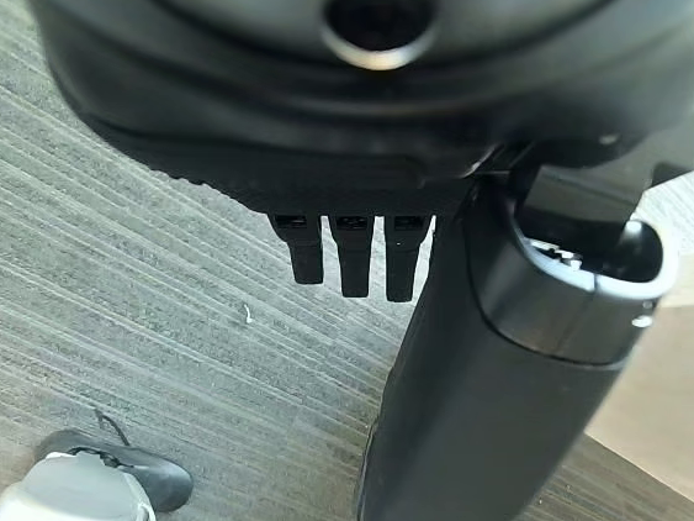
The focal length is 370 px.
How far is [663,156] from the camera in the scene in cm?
5.6

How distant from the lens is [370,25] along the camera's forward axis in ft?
0.155

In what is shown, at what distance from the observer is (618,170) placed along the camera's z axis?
0.193 feet

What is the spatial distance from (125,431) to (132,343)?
12.1cm

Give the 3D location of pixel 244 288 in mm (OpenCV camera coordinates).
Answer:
(-157, 45, 602)

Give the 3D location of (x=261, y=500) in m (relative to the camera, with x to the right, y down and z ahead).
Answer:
(-0.132, 0.375, 0.581)

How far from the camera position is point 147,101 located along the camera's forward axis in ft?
0.186

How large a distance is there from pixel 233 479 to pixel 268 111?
0.647m

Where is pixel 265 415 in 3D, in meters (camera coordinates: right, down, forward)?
(-0.127, 0.245, 0.594)

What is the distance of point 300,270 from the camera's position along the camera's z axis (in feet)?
0.543

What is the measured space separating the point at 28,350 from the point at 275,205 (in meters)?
0.594

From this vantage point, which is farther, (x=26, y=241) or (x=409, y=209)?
(x=26, y=241)

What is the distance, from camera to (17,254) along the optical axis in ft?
1.738

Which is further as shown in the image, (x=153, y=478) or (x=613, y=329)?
(x=153, y=478)

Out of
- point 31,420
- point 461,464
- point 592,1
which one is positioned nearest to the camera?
point 592,1

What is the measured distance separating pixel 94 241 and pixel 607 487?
3.549 feet

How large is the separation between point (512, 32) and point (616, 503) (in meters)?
1.094

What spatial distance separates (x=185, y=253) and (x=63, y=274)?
14.9 cm

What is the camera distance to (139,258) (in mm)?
567

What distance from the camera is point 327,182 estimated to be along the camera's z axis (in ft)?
0.227

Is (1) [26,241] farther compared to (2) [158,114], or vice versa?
(1) [26,241]

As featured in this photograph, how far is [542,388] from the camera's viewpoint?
6.8 centimetres

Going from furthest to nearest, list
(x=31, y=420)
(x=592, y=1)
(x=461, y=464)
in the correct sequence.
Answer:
1. (x=31, y=420)
2. (x=461, y=464)
3. (x=592, y=1)
